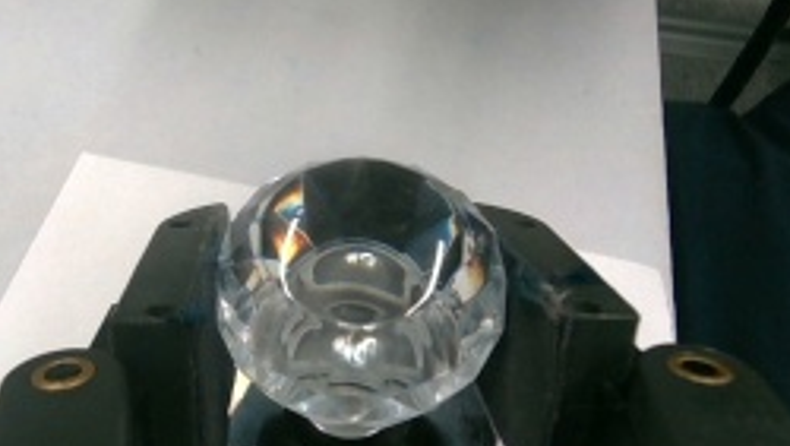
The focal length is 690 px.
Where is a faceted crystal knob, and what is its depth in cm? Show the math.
Position in the image: (380, 273)
Opposite edges: (228, 346), (494, 237)
Apparent span = sqrt((494 - 228)^2 + (346 - 237)^2) = 287 px
Real span: about 3.5 cm
Distance = focal length * real span / apparent span = 690 * 3.5 / 287 = 8.4 cm
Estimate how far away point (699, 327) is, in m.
0.211
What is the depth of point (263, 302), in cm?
7.9
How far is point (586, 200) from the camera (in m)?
0.164
